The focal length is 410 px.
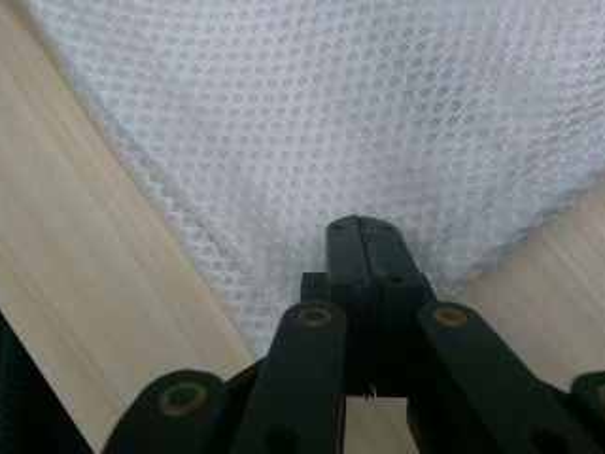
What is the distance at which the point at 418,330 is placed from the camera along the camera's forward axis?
0.066 metres

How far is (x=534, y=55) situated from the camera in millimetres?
89

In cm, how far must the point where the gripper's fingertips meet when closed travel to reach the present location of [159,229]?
5.7

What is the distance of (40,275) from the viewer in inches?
4.98

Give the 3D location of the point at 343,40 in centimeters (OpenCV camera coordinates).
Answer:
(1.1, -5.0, 10.9)

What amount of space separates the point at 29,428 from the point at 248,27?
0.153 meters

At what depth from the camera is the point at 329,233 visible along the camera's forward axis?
8.8 centimetres

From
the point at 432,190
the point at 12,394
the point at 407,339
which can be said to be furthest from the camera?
the point at 12,394

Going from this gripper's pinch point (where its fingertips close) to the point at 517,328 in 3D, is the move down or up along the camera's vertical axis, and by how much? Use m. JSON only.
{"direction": "down", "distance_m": 0.020}

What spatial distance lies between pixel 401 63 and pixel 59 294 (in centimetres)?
11.6

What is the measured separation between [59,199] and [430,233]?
4.26 inches

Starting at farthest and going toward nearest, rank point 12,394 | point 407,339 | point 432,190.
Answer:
point 12,394
point 432,190
point 407,339

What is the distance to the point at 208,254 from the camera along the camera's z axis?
0.100 meters

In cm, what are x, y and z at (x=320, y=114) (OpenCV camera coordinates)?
(0.4, -2.7, 9.7)

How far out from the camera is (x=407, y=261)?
7.7 centimetres

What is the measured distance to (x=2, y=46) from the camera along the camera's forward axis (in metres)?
0.132

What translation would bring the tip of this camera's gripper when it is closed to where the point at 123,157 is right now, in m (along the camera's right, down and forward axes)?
(-0.066, -0.027, 0.010)

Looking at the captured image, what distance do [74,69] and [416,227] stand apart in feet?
0.360

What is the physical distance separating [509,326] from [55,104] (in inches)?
5.75

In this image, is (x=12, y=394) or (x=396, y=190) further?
(x=12, y=394)

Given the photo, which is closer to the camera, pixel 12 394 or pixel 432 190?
pixel 432 190

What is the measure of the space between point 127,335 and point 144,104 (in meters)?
0.065

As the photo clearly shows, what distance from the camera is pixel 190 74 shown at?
105mm

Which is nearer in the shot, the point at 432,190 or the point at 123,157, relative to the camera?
the point at 432,190

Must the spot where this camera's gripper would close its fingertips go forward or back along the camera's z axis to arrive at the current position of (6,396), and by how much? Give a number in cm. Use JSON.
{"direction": "forward", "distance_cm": 3.7}

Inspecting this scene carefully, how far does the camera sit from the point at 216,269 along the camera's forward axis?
0.099m

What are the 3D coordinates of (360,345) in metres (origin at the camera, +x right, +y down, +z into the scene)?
(0.010, 0.021, 0.073)
